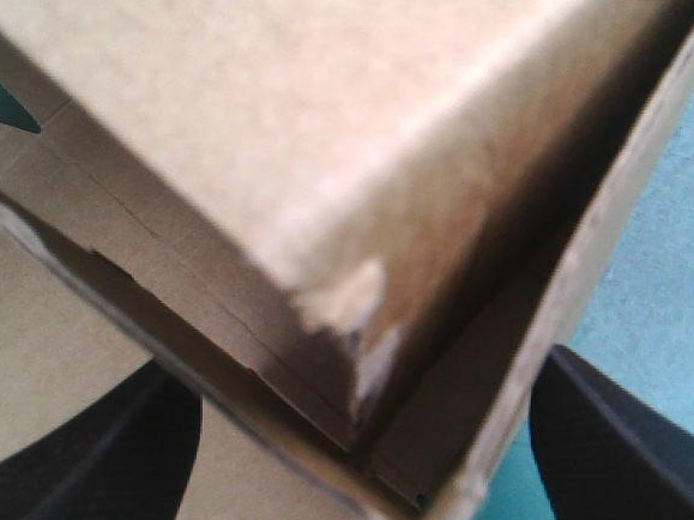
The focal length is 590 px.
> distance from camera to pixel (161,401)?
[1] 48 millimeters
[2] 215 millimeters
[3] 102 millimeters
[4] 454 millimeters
[3] 102 millimeters
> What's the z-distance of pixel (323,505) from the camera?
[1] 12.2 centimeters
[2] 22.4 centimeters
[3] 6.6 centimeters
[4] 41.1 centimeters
[2] 22.4 centimeters
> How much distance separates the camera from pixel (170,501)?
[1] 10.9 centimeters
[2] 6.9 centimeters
[1] 10.9 centimeters
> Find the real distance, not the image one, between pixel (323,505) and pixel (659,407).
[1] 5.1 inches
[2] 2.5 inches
[1] 5.1 inches
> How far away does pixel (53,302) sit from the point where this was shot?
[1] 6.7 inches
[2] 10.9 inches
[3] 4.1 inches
[2] 10.9 inches
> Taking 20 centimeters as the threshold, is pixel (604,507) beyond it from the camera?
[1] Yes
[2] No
[2] No
